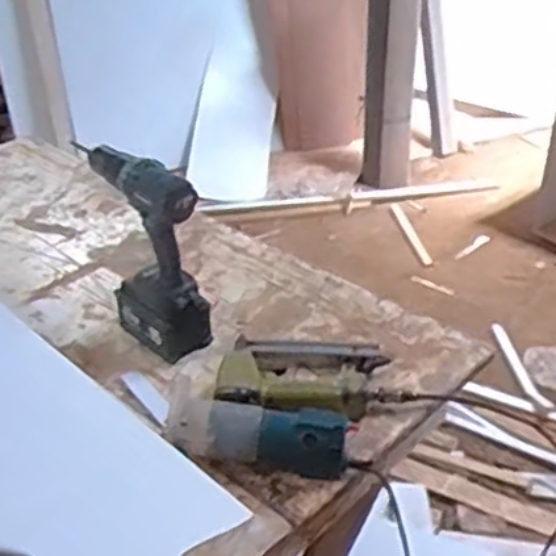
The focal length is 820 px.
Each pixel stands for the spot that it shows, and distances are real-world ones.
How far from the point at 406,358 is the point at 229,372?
0.273 m

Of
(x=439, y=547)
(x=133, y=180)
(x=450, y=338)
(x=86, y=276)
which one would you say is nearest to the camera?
(x=133, y=180)

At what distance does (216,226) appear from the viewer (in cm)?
145.0

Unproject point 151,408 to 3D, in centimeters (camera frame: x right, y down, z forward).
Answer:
(-17.4, 17.9, 111.7)

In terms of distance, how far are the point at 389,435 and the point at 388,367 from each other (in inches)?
4.63

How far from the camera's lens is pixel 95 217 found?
154.0cm

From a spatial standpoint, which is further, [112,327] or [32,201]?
[32,201]

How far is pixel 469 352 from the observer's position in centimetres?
119.0

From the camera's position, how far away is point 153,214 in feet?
3.522

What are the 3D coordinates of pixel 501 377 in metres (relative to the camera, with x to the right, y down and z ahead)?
(0.614, 0.275, 2.271)

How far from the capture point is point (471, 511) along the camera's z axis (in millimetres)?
1898

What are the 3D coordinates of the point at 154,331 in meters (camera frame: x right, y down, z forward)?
(-0.176, 0.077, 1.158)

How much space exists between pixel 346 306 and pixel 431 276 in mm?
1547

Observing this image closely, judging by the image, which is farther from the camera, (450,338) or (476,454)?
(476,454)

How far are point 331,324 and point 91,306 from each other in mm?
372

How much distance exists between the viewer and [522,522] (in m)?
1.903

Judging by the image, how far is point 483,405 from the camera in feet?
7.227

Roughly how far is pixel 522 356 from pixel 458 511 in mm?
693

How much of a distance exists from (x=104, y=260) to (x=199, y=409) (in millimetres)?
508

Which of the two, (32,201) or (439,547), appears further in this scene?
(439,547)

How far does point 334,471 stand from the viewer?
984mm

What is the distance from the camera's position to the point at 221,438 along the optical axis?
38.10 inches

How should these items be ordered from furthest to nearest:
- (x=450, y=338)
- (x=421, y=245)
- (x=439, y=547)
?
(x=421, y=245)
(x=439, y=547)
(x=450, y=338)
